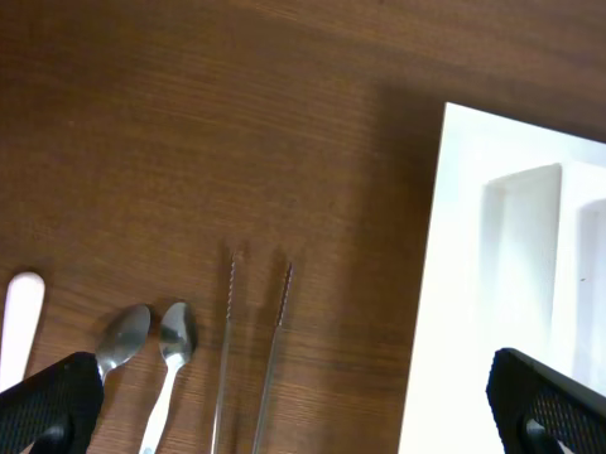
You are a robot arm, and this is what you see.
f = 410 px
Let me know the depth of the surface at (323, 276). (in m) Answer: 0.301 metres or so.
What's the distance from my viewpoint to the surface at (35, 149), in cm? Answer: Around 29.3 centimetres.
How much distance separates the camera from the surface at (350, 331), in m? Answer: It's roughly 0.295 metres from the lens.
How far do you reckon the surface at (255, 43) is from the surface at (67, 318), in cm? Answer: The distance is about 25.0 centimetres.
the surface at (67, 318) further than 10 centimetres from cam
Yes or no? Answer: yes
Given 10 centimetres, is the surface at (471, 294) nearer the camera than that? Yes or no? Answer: no
